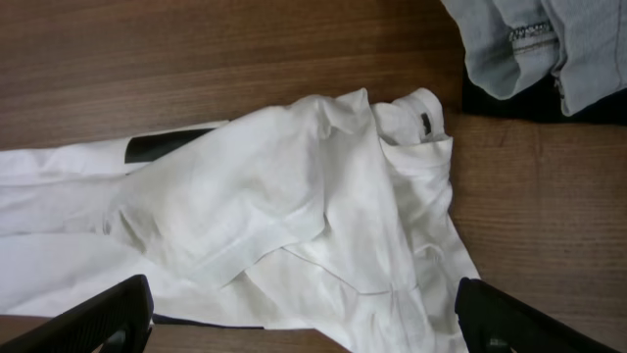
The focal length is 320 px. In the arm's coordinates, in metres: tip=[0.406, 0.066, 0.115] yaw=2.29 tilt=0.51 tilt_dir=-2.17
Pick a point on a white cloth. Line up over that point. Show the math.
White cloth: at (304, 191)
Spot straight below the gripper: (331, 247)
Error right in the picture ≈ -0.014 m
Error up in the picture ≈ 0.031 m
Picture right, in the arm's axes = (cos(yaw), sin(yaw)) = (cos(2.29), sin(2.29)) = (-0.659, 0.752)
Picture up, in the arm's axes = (-sin(yaw), cos(yaw)) = (-0.752, -0.659)
Move = error right * picture right + error up * picture up = -0.014 * (-0.659, 0.752) + 0.031 * (-0.752, -0.659) = (-0.014, -0.031) m
Target = tip + move = (0.406, 0.066) + (-0.014, -0.031) = (0.392, 0.035) m
Distance to move = sqrt((-0.014)^2 + (-0.031)^2) = 0.034 m
Lined up already (within 0.02 m)? 0.034 >= 0.02, so no
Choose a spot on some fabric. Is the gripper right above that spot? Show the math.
Fabric: at (536, 38)
Spot straight below the gripper: (331, 247)
Error right in the picture ≈ 0.099 m
Error up in the picture ≈ 0.104 m
Picture right, in the arm's axes = (cos(yaw), sin(yaw)) = (cos(2.29), sin(2.29)) = (-0.659, 0.752)
Picture up, in the arm's axes = (-sin(yaw), cos(yaw)) = (-0.752, -0.659)
Move = error right * picture right + error up * picture up = 0.099 * (-0.659, 0.752) + 0.104 * (-0.752, -0.659) = (-0.143, 0.006) m
Target = tip + move = (0.406, 0.066) + (-0.143, 0.006) = (0.263, 0.072) m
Distance to move = sqrt((-0.143)^2 + 0.006^2) = 0.143 m
Lined up (within 0.02 m)? 0.143 >= 0.02, so no
